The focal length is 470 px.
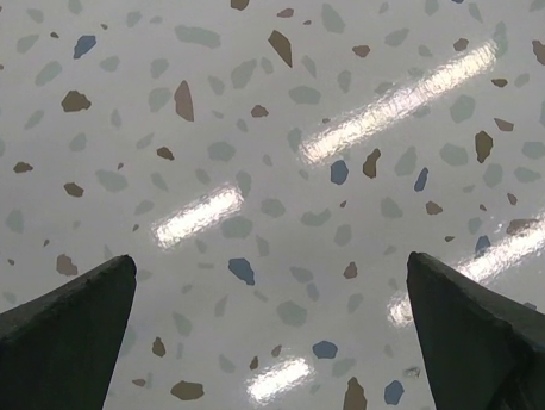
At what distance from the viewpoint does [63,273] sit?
0.313 metres

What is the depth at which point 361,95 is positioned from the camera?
30.0 centimetres

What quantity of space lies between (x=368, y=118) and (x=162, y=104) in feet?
0.447

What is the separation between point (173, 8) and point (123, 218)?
0.144 meters

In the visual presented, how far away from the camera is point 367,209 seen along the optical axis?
11.77 inches

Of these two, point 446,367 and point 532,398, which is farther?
point 446,367

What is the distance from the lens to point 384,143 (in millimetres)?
298

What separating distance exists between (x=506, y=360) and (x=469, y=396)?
22 mm

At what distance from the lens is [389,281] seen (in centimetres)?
29.8

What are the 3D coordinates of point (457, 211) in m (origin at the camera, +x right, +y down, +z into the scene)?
(0.120, 0.004, 0.295)

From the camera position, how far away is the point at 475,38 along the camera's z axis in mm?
294

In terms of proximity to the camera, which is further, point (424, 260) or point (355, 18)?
point (355, 18)

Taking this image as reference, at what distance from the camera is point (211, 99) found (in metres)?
0.307

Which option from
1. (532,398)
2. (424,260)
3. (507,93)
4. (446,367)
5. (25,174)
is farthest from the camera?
(25,174)

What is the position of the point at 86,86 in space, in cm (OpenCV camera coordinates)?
(-12.5, -7.9, 31.3)

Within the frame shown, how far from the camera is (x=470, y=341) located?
3.84 inches

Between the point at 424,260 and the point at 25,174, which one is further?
the point at 25,174

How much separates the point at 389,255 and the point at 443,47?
142 mm

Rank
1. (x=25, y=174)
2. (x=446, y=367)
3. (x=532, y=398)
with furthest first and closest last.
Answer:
(x=25, y=174)
(x=446, y=367)
(x=532, y=398)

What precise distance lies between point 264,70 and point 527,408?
0.264 m

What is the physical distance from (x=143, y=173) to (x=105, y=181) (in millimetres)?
26

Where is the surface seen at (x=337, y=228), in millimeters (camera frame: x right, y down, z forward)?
(42, 15, 300)

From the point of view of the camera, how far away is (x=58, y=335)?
102 mm
